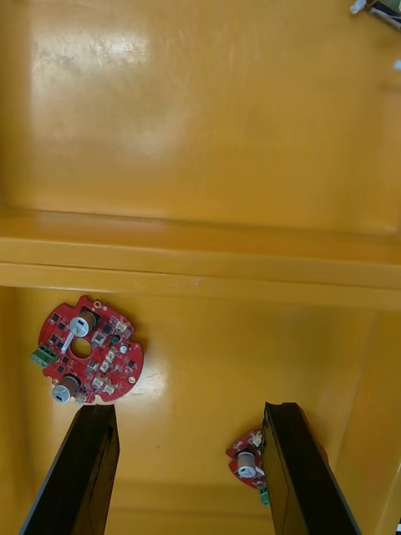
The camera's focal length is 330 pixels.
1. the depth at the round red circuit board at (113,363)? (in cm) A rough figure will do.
Approx. 27 cm
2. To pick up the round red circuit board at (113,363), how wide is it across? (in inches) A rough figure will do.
Approx. 4 in
